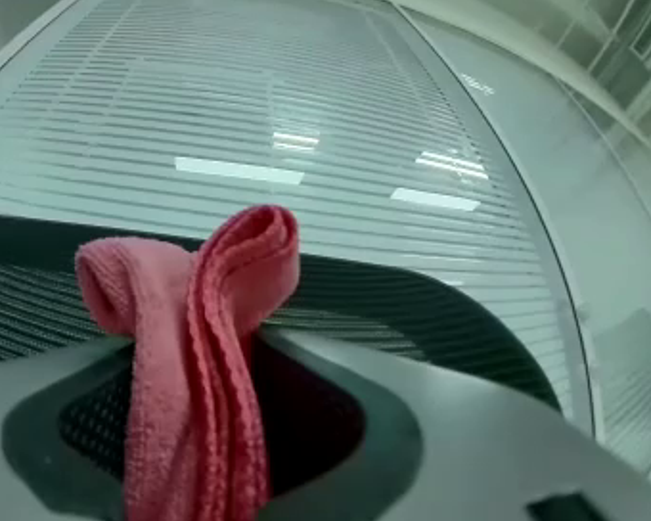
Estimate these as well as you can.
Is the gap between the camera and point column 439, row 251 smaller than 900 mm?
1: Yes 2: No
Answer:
1: Yes
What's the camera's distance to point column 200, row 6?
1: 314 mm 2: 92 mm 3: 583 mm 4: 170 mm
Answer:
3: 583 mm
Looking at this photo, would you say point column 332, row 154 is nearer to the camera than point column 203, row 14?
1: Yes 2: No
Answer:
1: Yes
